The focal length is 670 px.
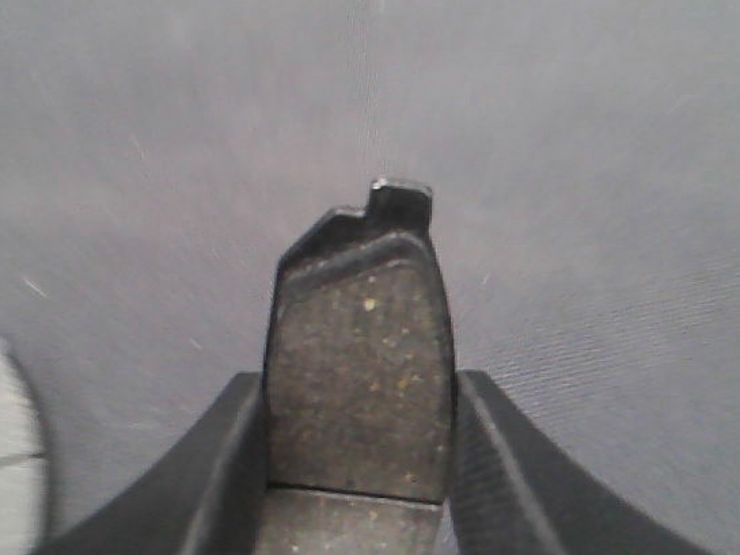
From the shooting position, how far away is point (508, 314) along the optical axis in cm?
31.8

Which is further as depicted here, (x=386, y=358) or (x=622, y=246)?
(x=622, y=246)

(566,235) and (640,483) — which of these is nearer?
(640,483)

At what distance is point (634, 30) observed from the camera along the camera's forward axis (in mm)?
392

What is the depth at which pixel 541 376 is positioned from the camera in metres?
0.31

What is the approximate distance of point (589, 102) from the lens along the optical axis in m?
0.37

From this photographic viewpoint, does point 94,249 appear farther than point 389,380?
Yes

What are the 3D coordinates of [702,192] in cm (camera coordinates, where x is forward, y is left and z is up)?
(35.4, -17.4, 4.5)

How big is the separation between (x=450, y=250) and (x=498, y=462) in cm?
23.8

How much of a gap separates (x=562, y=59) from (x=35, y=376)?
31.4 centimetres

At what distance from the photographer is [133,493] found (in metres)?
0.08

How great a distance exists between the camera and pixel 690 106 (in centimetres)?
37.4

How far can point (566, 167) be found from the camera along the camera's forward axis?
1.151 ft

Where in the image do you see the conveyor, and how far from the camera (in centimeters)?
(595, 158), 35.5 centimeters

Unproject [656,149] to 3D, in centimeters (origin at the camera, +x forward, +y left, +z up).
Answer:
(36.1, -15.3, 6.9)

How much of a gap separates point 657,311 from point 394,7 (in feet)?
0.72

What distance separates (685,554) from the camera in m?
0.07

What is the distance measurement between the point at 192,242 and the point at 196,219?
12 millimetres
